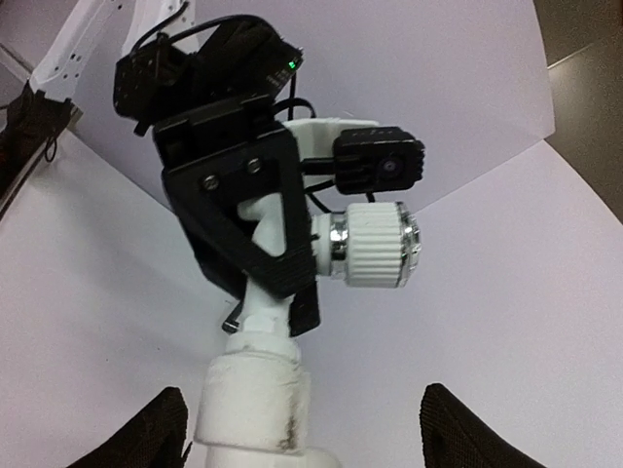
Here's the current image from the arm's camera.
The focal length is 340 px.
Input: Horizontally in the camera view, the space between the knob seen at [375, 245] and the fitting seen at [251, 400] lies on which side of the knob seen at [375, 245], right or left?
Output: Left
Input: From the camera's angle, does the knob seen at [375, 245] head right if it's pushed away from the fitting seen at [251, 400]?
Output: Yes
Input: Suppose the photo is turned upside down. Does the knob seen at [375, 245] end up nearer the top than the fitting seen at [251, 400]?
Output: No
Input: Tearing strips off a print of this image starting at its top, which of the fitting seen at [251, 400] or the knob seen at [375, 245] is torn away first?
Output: The knob
